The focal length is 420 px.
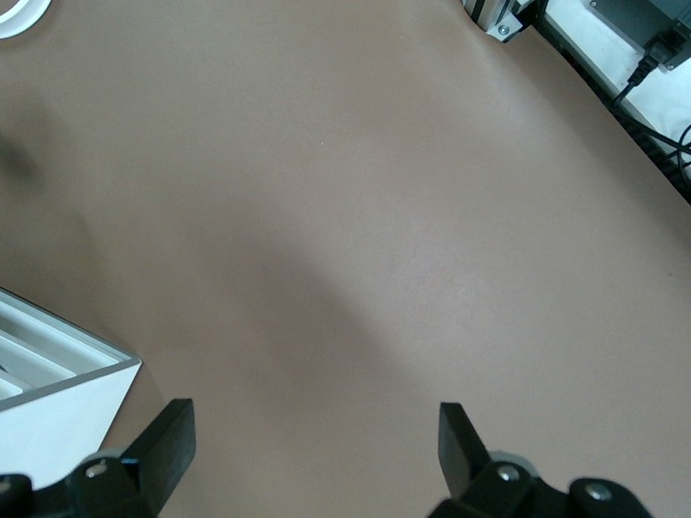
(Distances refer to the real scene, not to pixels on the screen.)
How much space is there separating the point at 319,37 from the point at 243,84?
105 millimetres

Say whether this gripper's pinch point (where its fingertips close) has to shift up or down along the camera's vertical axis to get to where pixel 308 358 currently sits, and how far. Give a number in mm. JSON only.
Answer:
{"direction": "down", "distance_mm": 52}

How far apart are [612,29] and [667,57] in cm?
8.3

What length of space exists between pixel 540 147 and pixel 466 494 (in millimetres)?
454

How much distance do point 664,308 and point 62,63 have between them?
76.2 cm

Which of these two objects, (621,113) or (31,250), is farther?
(31,250)

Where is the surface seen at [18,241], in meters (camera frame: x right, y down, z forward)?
(-0.403, -0.024, 0.506)

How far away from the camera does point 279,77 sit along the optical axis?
1.612 ft

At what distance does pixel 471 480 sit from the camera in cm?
11.2

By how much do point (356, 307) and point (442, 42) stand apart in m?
0.320

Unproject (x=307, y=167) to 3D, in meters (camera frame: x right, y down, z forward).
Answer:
(-0.048, -0.108, 0.485)

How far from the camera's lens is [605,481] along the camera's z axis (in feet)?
0.324

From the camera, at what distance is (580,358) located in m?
0.455

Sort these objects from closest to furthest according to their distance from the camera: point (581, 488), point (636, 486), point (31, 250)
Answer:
point (581, 488), point (636, 486), point (31, 250)

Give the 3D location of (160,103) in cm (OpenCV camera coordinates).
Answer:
(-22.7, -19.0, 50.1)

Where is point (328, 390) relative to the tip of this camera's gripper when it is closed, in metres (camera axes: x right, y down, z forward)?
(-0.011, 0.087, 0.308)

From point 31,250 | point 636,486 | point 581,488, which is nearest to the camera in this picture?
point 581,488

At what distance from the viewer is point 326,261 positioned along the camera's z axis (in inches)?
18.85

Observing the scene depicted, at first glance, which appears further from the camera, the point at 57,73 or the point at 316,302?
the point at 57,73

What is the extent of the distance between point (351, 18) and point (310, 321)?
1.170ft

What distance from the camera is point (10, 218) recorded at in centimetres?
50.8

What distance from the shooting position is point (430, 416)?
1.520ft

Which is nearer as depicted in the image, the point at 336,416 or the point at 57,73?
the point at 336,416

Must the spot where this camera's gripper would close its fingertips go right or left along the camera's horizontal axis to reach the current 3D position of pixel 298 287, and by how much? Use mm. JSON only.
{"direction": "left", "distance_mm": 46}

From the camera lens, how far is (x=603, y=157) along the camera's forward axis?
462mm

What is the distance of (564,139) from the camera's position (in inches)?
18.34

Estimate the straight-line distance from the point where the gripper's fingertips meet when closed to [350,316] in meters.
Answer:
0.311
